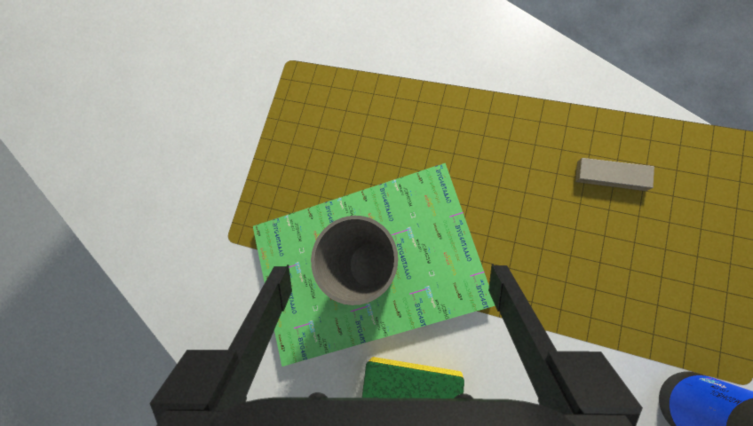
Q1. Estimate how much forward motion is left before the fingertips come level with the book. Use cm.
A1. 15.7

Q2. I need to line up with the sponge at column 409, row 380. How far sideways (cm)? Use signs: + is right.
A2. 2.1

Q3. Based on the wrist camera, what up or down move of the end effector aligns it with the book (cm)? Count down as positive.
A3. 10.7

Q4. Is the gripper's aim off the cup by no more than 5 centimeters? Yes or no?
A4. No.

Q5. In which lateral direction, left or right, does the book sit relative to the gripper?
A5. right

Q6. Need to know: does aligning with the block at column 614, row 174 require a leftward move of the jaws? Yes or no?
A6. No.

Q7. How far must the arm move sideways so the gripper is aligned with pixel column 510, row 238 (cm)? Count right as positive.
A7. 12.2

